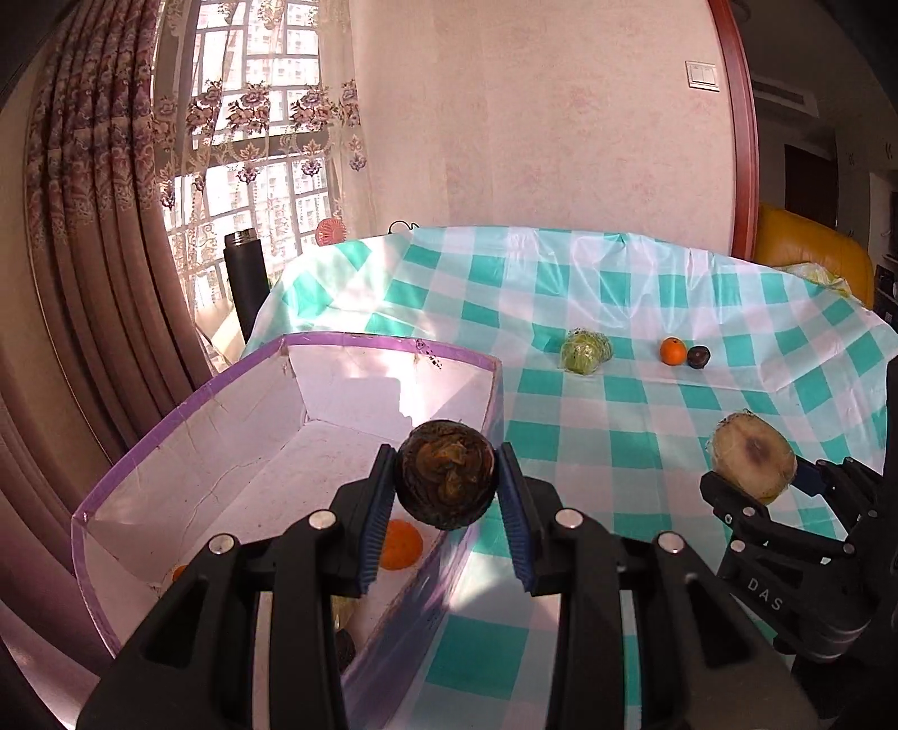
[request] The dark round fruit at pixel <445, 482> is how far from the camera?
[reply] roughly 10.5 centimetres
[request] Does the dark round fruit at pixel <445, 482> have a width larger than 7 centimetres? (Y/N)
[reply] N
